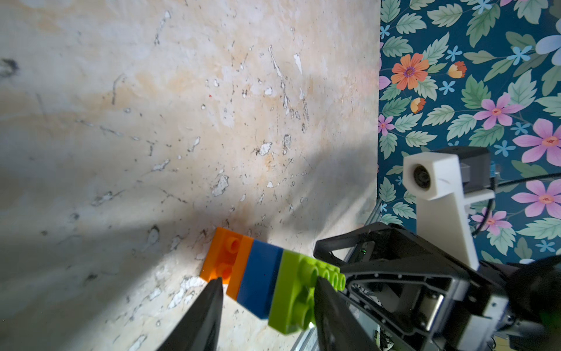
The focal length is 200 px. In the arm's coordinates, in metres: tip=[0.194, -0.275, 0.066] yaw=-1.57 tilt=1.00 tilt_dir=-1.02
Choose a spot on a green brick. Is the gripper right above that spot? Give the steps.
Green brick: pixel (291, 316)
Spot straight below the gripper: (270, 287)
Gap right in the image ≈ 0.001 m
Gap up in the image ≈ -0.009 m
Image right, in the arm's axes = (cos(yaw), sin(yaw)) = (cos(-1.57), sin(-1.57)) = (0.001, -1.000)
Image up, in the arm's axes = (-sin(yaw), cos(yaw)) = (1.000, 0.001)
Move = gap right × image right + gap up × image up = 0.001 × (0.001, -1.000) + (-0.009) × (1.000, 0.001) = (-0.009, -0.001) m
New position = tip + move = (0.194, -0.275) + (-0.009, -0.001) = (0.185, -0.276) m
Distance to move = √((-0.009)² + (-0.001)²) = 0.009 m
Lined up (within 0.02 m)? 0.009 < 0.02, so yes
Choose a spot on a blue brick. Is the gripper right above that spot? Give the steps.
Blue brick: pixel (266, 255)
Spot straight below the gripper: (270, 287)
Gap right in the image ≈ 0.007 m, after correcting for the viewing angle (in raw pixels, the point is left of the landing spot)
Gap up in the image ≈ 0.011 m
Image right, in the arm's axes = (cos(yaw), sin(yaw)) = (cos(-1.57), sin(-1.57)) = (0.001, -1.000)
Image up, in the arm's axes = (-sin(yaw), cos(yaw)) = (1.000, 0.001)
Move = gap right × image right + gap up × image up = 0.007 × (0.001, -1.000) + 0.011 × (1.000, 0.001) = (0.011, -0.007) m
New position = tip + move = (0.194, -0.275) + (0.011, -0.007) = (0.205, -0.282) m
Distance to move = √(0.011² + (-0.007)²) = 0.013 m
Lined up (within 0.02 m)? 0.013 < 0.02, so yes
